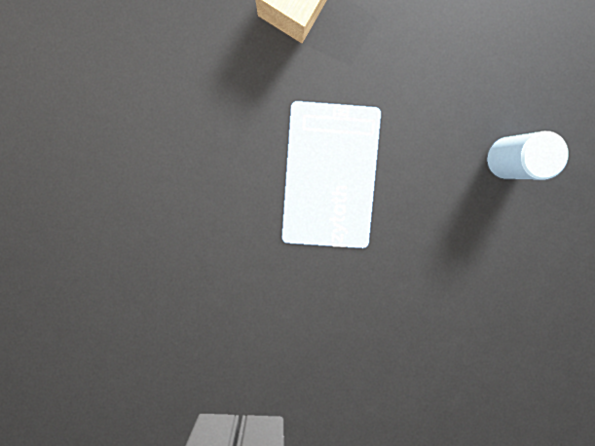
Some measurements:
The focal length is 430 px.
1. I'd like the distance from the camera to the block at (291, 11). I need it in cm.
22.7 cm.
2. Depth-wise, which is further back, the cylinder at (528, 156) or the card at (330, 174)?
The card.
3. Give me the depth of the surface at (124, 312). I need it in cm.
27.4 cm.
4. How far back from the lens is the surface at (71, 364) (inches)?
10.9 in.
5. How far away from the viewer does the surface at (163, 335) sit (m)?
0.276 m.
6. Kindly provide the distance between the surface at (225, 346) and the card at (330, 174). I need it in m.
0.128 m.
